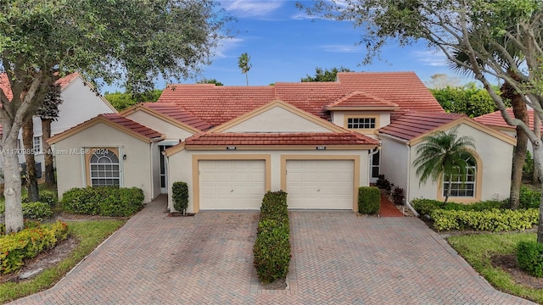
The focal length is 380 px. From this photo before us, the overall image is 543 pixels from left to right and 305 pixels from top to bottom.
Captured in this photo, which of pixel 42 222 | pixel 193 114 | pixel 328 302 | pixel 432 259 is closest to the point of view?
pixel 328 302

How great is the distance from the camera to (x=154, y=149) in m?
18.0

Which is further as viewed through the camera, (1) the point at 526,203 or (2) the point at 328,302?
(1) the point at 526,203

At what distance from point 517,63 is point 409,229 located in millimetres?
7310

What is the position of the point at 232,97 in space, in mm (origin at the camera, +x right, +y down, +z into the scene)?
(-2633, -3709, 25047)

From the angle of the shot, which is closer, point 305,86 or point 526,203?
point 526,203

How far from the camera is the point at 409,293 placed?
895cm

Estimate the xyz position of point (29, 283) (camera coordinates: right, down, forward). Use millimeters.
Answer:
(-6147, 3327, 9523)

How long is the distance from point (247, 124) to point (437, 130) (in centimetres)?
796

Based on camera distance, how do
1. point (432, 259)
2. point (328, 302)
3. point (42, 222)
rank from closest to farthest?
1. point (328, 302)
2. point (432, 259)
3. point (42, 222)

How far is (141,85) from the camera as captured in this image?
11.7 metres

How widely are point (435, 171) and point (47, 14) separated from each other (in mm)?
13632

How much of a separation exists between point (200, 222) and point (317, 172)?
5.17m

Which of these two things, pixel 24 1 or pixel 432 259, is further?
pixel 432 259

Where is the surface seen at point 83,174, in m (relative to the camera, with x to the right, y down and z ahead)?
(-8.47, 0.98, 16.92)

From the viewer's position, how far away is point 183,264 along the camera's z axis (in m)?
10.5

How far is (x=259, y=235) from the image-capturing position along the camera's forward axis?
34.5 ft

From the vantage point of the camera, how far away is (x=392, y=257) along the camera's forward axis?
11.0m

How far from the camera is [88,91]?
94.5 feet

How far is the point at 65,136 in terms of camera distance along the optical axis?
1688 centimetres

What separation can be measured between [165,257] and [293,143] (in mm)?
6875

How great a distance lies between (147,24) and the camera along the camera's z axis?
11.2m

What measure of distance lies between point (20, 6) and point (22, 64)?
2667mm
